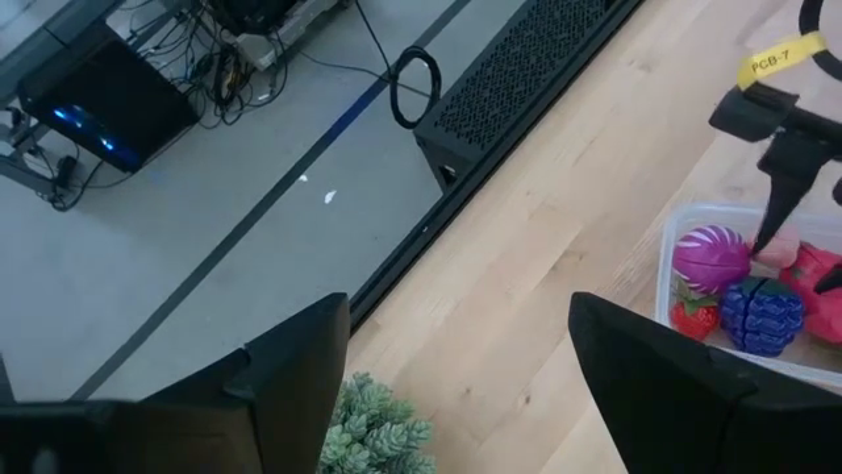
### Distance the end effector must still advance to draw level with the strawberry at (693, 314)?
19cm.

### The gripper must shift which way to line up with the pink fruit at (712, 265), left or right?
Right.

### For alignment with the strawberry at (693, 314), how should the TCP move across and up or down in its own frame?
20cm to the right, 11cm down.

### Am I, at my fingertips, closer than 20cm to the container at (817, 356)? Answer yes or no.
No.

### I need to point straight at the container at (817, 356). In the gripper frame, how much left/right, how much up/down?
28cm to the right, 13cm down.

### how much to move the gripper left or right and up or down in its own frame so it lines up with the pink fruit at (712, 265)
21cm to the right, 7cm down.

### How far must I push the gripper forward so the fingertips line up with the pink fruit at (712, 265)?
20cm.

